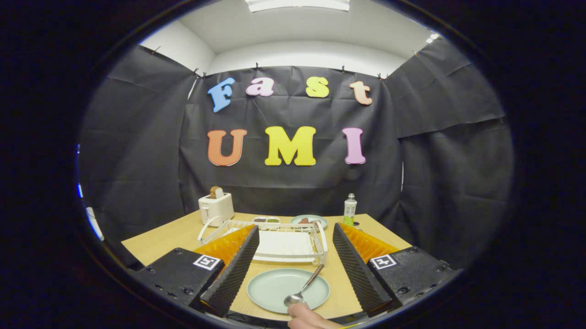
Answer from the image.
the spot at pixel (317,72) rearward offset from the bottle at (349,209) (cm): 35.8
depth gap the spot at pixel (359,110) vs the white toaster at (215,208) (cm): 40.7
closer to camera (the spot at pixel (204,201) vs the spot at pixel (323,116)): spot at pixel (204,201)
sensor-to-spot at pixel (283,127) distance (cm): 98.7
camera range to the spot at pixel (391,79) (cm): 87.9
